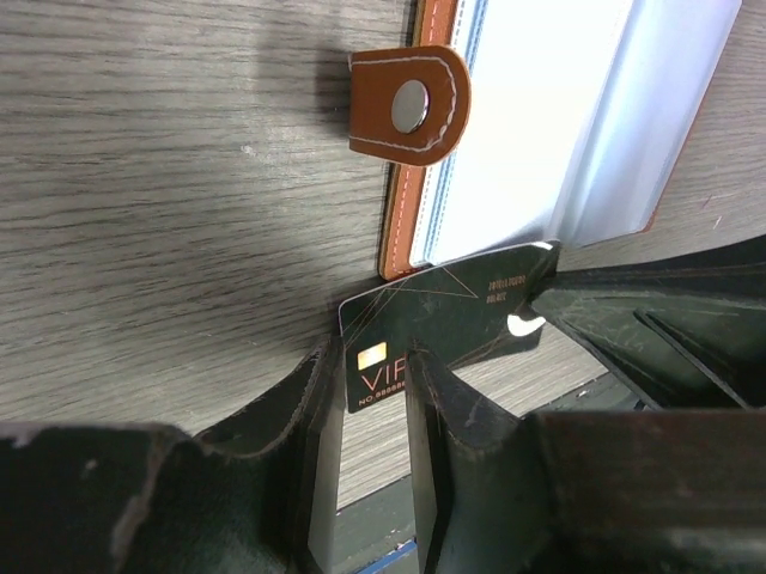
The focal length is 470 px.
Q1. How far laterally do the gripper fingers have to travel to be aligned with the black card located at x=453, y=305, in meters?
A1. Taken left-right from the claw, the black card located at x=453, y=305 is located 0.028 meters to the right.

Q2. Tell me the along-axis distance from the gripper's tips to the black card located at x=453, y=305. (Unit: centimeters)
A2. Along the tool axis, the black card located at x=453, y=305 sits beyond the tool tip by 2.0 centimeters.

